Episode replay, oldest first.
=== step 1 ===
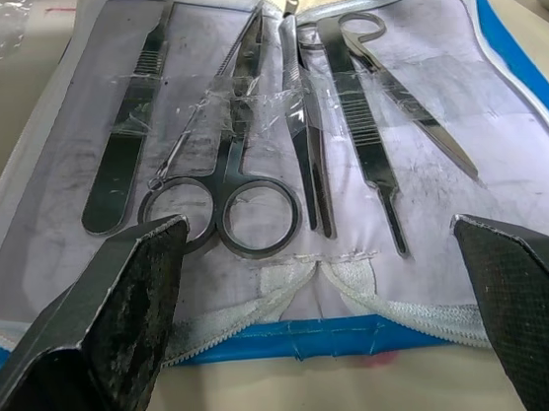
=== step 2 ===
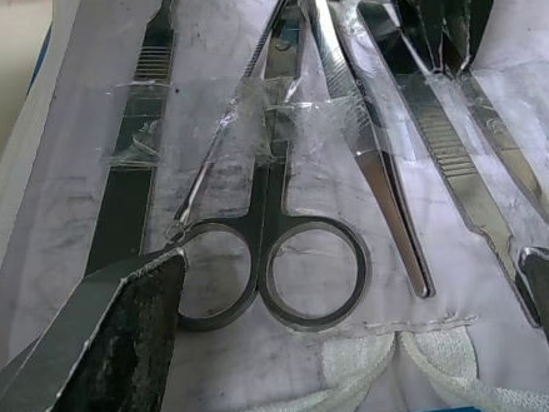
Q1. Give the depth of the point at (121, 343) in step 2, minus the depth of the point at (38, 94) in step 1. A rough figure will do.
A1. -0.06 m

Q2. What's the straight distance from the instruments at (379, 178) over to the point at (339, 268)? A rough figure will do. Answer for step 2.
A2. approx. 0.03 m

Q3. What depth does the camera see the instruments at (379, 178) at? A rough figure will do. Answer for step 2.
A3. approx. 0.12 m

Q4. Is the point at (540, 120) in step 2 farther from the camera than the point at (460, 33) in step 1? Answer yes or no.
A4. no

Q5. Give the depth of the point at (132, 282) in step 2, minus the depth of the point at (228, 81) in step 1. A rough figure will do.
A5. -0.06 m

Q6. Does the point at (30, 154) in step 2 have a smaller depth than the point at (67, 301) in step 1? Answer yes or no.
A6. no

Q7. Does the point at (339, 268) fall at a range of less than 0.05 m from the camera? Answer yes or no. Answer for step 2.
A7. no

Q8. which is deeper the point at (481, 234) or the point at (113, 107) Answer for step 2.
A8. the point at (113, 107)

